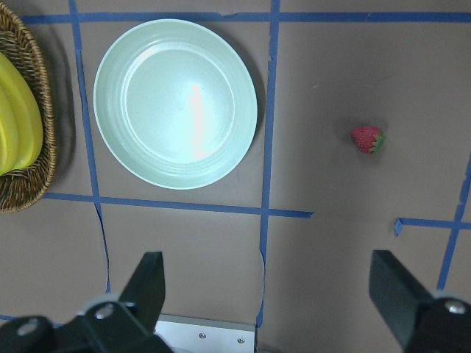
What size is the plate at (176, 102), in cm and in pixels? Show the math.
True size: about 19.8 cm
Edge pixels: (175, 19), (175, 189)
Apparent size = 189 - 19 = 170 px
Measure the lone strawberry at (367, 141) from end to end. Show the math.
True size: about 3.1 cm
Edge pixels: (367, 126), (367, 153)
Apparent size = 153 - 126 = 27 px
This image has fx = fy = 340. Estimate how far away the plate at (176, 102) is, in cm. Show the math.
Depth = focal length * true size / apparent size = 340 * 19.8 / 170 = 39.6 cm
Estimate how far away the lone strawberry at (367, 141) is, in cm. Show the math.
Depth = focal length * true size / apparent size = 340 * 3.1 / 27 = 39.0 cm
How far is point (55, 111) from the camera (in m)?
0.447
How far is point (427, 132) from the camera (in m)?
0.393
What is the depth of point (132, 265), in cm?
51.3
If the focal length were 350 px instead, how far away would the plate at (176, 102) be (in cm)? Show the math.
Depth = focal length * true size / apparent size = 350 * 19.8 / 170 = 40.8 cm
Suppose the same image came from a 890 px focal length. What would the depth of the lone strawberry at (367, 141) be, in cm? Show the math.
Depth = focal length * true size / apparent size = 890 * 3.1 / 27 = 102.2 cm
